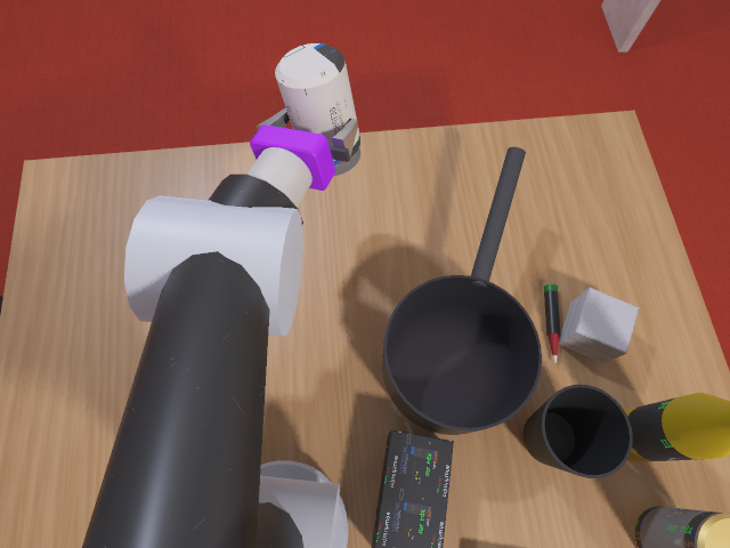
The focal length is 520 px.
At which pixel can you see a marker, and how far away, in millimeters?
[552, 317], 650 millimeters

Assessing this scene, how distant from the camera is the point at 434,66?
1726mm

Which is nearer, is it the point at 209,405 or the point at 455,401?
the point at 209,405

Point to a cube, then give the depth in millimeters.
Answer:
(599,325), 601 millimeters

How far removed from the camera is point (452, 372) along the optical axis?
63.6 centimetres

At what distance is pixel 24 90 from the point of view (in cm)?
166.8

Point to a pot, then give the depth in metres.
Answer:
(464, 339), 0.651 metres

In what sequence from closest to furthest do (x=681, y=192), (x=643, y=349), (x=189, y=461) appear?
(x=189, y=461)
(x=643, y=349)
(x=681, y=192)

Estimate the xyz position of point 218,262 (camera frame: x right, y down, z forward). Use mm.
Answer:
(-108, -9, 381)

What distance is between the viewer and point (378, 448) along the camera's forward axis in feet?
1.99

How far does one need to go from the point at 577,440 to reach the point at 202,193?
1.909 ft

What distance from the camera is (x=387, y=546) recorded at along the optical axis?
50.5cm

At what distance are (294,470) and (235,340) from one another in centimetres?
29.0

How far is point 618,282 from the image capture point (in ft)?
2.25

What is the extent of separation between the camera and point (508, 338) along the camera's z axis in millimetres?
639

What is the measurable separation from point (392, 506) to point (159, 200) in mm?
366

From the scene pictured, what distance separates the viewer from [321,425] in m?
0.61

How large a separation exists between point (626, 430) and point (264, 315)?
0.39 metres

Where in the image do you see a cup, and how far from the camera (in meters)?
[580, 433], 0.598 meters

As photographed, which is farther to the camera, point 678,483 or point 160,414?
point 678,483

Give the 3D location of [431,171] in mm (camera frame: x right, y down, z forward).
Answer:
(96, -148, 745)
